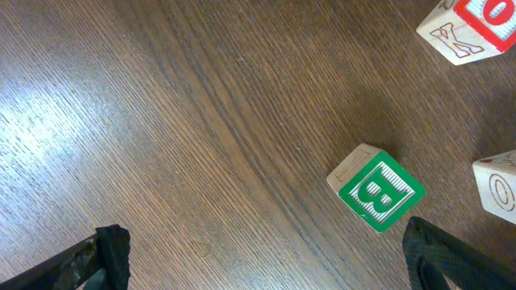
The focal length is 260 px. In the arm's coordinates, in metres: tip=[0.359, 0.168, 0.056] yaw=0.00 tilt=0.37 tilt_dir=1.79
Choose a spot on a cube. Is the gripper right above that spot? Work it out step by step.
Cube: at (493, 168)
Where the gripper would land: (266, 191)
Gap right in the image ~ 0.119 m
Gap up in the image ~ 0.019 m
Image right, in the arm's axes = (cos(yaw), sin(yaw)) = (cos(0.00), sin(0.00)) = (1.000, 0.000)
Image up, in the arm's axes = (-sin(yaw), cos(yaw)) = (0.000, 1.000)
Move = gap right * image right + gap up * image up = 0.119 * (1.000, 0.000) + 0.019 * (0.000, 1.000) = (0.119, 0.019) m
Goal = tip + move = (0.359, 0.168) + (0.119, 0.019) = (0.478, 0.187) m
Distance to move = sqrt(0.119**2 + 0.019**2) = 0.121 m
Lined up (within 0.02 m)? 0.121 >= 0.02, so no
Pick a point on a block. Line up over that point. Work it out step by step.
Block: at (468, 27)
Where the gripper would land: (266, 191)
Gap right in the image ~ 0.093 m
Gap up in the image ~ 0.086 m
Image right, in the arm's axes = (cos(yaw), sin(yaw)) = (cos(0.00), sin(0.00)) = (1.000, 0.000)
Image up, in the arm's axes = (-sin(yaw), cos(yaw)) = (0.000, 1.000)
Move = gap right * image right + gap up * image up = 0.093 * (1.000, 0.000) + 0.086 * (0.000, 1.000) = (0.093, 0.086) m
Goal = tip + move = (0.359, 0.168) + (0.093, 0.086) = (0.452, 0.254) m
Distance to move = sqrt(0.093**2 + 0.086**2) = 0.127 m
Lined up already (within 0.02 m)? 0.127 >= 0.02, so no
